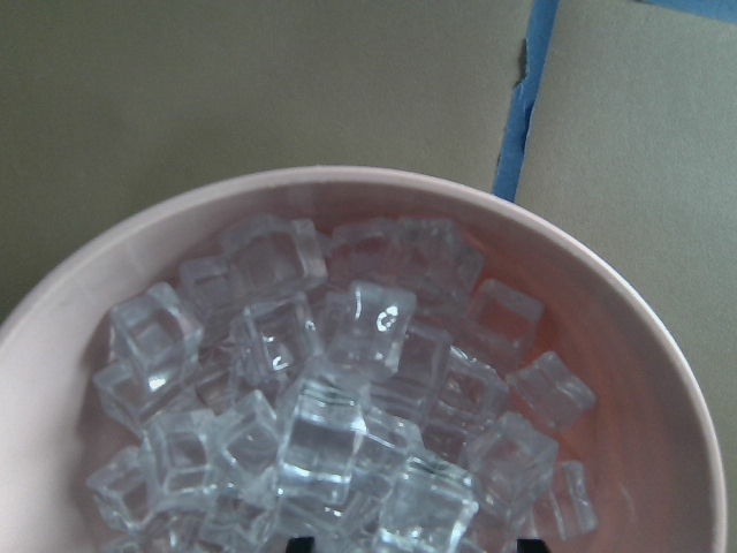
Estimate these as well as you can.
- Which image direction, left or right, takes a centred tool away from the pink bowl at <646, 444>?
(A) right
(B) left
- (B) left
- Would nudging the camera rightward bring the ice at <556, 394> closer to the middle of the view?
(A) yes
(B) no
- (A) yes
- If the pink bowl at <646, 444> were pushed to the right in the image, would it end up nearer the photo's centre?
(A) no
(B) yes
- (A) no
